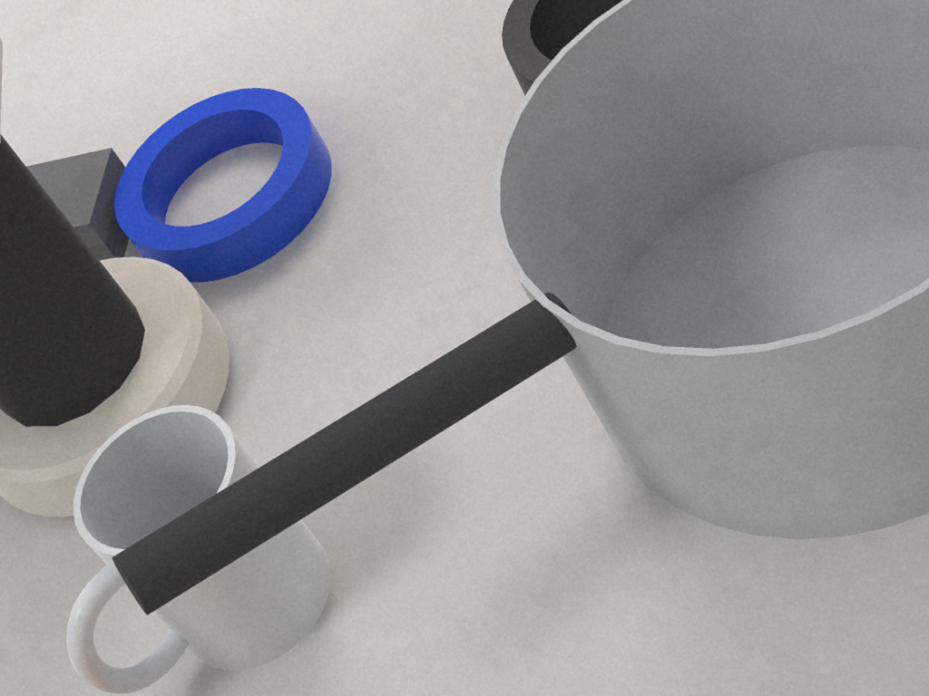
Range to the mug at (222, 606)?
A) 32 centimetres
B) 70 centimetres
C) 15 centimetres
B)
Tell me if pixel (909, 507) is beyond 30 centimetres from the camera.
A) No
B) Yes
B)
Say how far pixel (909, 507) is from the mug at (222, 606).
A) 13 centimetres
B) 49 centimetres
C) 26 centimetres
C)
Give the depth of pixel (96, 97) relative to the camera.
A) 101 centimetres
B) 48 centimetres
A)
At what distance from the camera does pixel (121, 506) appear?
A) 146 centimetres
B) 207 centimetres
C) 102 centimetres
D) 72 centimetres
D)
